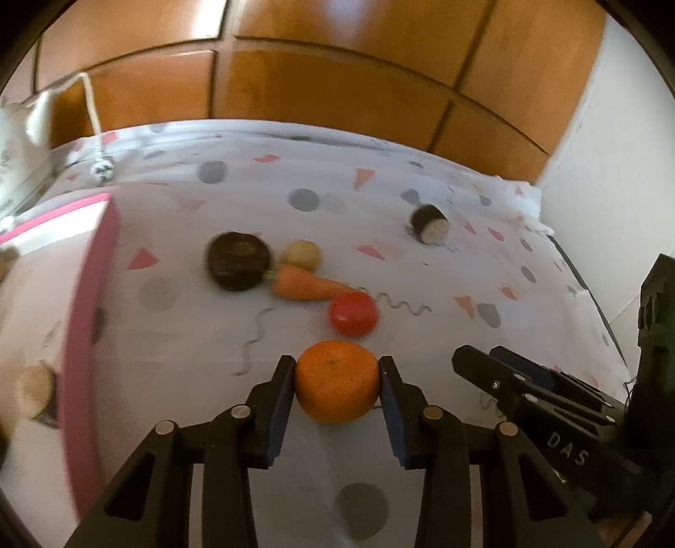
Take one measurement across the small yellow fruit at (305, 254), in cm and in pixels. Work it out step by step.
Physical span ≈ 2.6 cm
Edge pixels: (285, 248), (321, 260)
Span in the image = √((321 - 285)² + (260 - 248)²) = 38 px
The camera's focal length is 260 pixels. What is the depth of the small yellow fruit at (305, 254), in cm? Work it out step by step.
Depth = focal length × physical span / span in the image = 260 × 2.6 / 38 = 17.8 cm
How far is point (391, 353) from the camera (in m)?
0.157
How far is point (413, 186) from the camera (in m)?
0.292
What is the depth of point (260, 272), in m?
0.154
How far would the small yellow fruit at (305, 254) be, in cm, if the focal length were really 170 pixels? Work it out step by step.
Depth = focal length × physical span / span in the image = 170 × 2.6 / 38 = 11.6 cm
